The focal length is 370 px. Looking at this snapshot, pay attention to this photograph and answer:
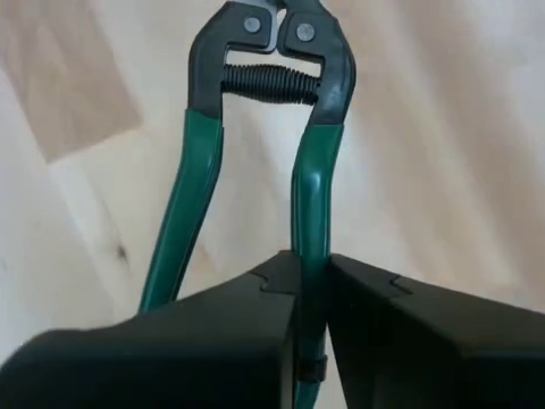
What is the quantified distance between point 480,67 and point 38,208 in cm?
21.8

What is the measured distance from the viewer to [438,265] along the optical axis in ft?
0.58

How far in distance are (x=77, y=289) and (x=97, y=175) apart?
5.0cm

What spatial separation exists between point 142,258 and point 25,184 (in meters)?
0.06

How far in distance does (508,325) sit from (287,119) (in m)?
0.14

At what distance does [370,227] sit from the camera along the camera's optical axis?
17.4 cm

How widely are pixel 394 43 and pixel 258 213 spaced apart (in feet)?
0.35

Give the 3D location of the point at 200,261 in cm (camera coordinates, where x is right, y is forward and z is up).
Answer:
(-3.2, 16.6, -2.6)

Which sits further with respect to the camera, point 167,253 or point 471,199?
point 471,199

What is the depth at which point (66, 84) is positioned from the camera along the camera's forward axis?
162 millimetres

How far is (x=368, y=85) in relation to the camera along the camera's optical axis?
17.6cm

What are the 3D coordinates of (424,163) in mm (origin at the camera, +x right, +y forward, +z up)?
(74, 178, 20)

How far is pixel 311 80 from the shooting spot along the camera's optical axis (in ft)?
0.34

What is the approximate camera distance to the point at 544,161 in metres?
0.18

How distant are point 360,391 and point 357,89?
0.14 meters

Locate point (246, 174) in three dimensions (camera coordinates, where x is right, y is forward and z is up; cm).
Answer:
(-1.2, 16.9, 1.4)

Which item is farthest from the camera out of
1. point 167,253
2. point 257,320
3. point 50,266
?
point 50,266

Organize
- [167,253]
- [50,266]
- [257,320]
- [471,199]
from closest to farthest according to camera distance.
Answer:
[257,320] → [167,253] → [50,266] → [471,199]

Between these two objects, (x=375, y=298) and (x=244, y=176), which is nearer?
(x=375, y=298)

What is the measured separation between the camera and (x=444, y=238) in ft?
0.58

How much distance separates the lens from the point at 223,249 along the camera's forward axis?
0.548ft

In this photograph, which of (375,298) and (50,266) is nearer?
(375,298)

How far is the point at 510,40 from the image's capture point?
0.604 feet
